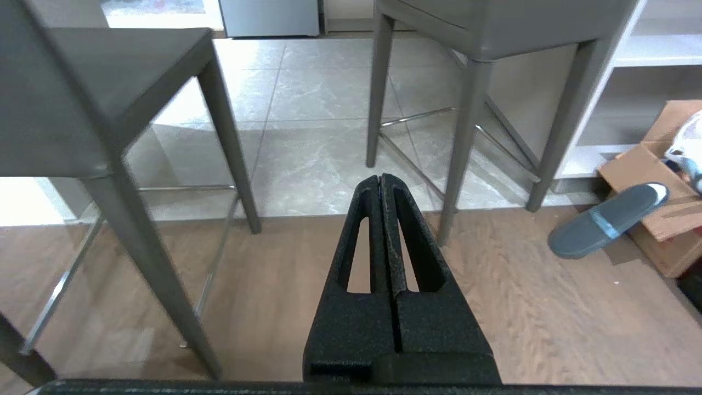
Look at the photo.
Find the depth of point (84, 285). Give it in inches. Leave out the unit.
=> 35.3
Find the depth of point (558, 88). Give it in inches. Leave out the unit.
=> 39.8
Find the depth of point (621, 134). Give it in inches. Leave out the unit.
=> 47.7
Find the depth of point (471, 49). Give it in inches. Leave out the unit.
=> 25.9
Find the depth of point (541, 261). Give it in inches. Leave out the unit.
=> 37.3
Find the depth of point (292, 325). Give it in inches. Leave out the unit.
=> 32.1
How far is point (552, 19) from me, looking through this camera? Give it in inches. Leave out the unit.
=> 25.7
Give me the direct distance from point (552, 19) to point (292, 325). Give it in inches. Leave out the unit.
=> 32.4
